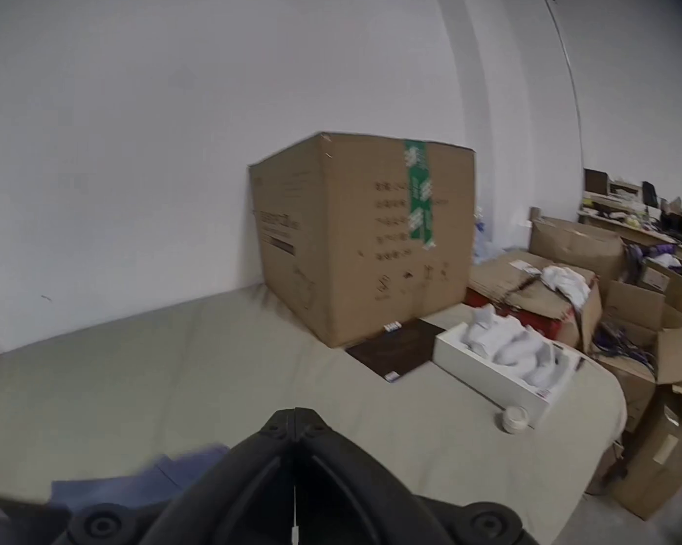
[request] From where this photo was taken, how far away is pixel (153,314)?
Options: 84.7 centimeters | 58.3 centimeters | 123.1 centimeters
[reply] 84.7 centimeters
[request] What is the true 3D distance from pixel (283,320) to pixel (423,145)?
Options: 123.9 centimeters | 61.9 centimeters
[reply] 61.9 centimeters
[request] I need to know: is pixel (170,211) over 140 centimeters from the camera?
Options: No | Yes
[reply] No
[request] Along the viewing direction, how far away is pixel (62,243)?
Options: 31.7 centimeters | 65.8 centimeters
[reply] 65.8 centimeters
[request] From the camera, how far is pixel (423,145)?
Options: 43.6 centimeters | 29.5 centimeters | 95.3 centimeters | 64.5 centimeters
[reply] 64.5 centimeters
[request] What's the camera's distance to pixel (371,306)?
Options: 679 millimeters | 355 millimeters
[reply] 679 millimeters
